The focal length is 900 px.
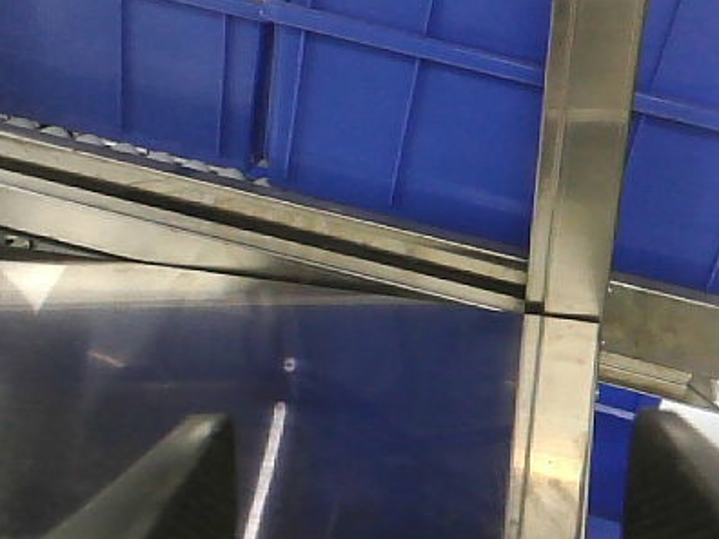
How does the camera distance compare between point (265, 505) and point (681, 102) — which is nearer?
point (265, 505)

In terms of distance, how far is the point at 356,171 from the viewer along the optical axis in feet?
2.678

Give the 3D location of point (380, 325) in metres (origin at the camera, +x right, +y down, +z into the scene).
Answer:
(0.017, 0.044, 0.701)

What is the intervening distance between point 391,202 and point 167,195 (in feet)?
0.652

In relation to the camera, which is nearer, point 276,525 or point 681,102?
point 276,525

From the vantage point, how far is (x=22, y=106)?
3.065 ft

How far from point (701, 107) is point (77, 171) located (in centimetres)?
54.4

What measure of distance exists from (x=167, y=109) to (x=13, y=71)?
0.532 feet

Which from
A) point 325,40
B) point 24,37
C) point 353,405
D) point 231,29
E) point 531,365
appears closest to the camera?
point 353,405

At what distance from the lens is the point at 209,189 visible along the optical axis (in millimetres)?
803

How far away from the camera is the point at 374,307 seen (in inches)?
28.66

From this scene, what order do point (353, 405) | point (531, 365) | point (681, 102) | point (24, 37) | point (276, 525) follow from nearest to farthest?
point (276, 525)
point (353, 405)
point (531, 365)
point (681, 102)
point (24, 37)

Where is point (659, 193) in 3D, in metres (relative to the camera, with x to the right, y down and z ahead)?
(0.256, -0.065, 0.749)

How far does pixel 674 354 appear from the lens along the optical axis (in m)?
0.758

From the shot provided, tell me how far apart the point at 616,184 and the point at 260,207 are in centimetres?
31.2

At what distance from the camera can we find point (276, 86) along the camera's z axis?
804mm

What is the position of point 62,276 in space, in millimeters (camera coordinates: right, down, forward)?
(-244, 6, 770)

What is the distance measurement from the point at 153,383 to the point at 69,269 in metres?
0.205

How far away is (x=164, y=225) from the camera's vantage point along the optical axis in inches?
30.77

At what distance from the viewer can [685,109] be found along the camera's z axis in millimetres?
703

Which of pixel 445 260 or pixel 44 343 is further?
pixel 445 260

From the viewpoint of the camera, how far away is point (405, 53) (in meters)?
0.744

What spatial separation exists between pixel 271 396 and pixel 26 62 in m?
0.489
